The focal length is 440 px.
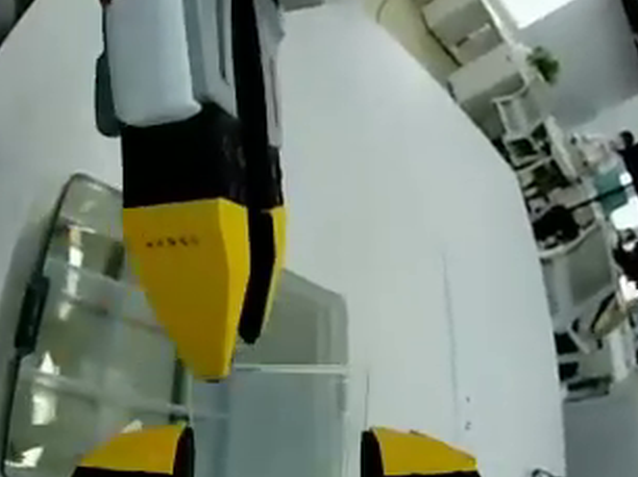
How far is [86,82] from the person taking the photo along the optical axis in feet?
0.903

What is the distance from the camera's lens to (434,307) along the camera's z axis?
0.539 metres

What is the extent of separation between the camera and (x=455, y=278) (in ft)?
2.020

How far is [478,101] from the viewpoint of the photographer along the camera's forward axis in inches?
135.00

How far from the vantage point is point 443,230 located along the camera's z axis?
639 millimetres

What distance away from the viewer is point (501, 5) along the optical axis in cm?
423.0

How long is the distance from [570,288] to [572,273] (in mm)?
75

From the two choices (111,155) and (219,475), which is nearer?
(219,475)

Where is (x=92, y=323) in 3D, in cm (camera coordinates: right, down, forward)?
(-12.9, 5.0, 22.6)

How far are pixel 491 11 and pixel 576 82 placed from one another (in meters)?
2.034

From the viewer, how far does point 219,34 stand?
0.100 meters

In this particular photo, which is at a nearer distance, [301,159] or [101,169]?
[101,169]

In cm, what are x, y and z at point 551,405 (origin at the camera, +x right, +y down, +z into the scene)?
(52.1, 36.5, 83.2)

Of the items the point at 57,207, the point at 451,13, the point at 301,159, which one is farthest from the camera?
the point at 451,13

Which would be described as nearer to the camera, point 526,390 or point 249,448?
point 249,448

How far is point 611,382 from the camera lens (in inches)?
77.40

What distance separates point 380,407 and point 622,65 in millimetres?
6304

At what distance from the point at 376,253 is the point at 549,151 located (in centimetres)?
334.3

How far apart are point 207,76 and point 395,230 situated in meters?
0.451

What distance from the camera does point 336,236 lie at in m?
0.432

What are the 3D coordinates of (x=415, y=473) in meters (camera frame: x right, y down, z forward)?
(0.021, 0.049, 0.081)

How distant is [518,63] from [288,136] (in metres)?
3.506

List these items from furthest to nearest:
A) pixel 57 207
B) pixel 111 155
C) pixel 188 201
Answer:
pixel 111 155
pixel 57 207
pixel 188 201
